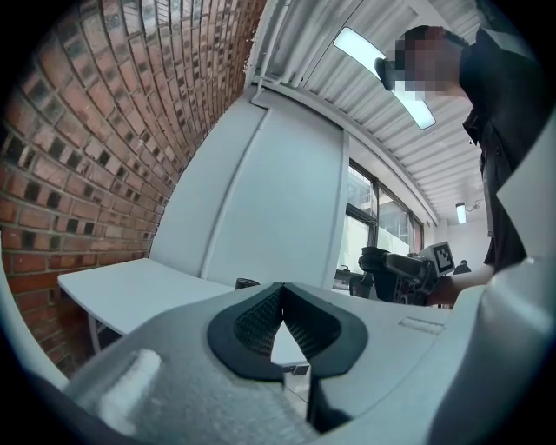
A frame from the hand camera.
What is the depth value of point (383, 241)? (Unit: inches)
approximately 73.7 inches
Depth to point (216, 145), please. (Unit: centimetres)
approximately 89.8 centimetres
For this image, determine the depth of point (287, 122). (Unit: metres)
approximately 1.167 metres
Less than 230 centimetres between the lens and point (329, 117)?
yes
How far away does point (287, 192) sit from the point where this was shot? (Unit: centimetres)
approximately 102.9 centimetres
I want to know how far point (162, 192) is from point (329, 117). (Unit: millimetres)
approximately 1881 millimetres
